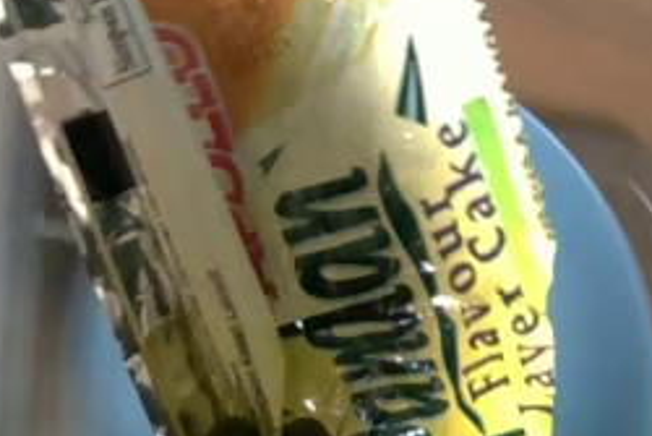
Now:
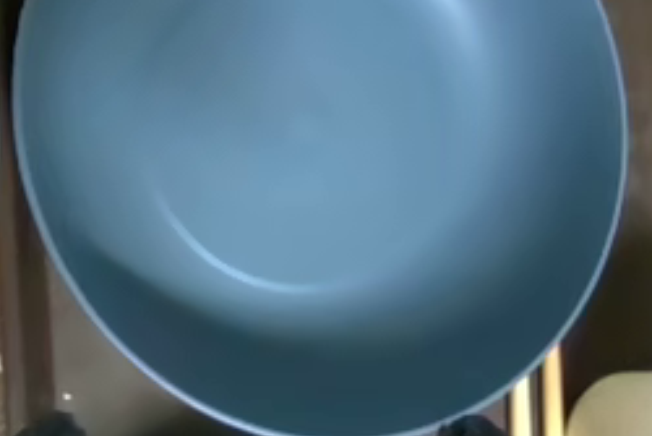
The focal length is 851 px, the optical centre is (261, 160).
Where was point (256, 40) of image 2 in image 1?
hidden
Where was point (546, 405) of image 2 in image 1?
out of view
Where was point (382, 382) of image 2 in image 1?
out of view
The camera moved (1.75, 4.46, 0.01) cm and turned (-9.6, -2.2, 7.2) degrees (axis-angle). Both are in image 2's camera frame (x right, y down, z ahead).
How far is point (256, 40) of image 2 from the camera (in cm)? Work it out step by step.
Same point in image 1: hidden, so can't triangulate
Depth by eye ≈ 30.2 cm
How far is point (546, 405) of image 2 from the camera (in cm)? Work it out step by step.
Same point in image 1: out of view, so can't triangulate
Depth by eye ≈ 32.2 cm
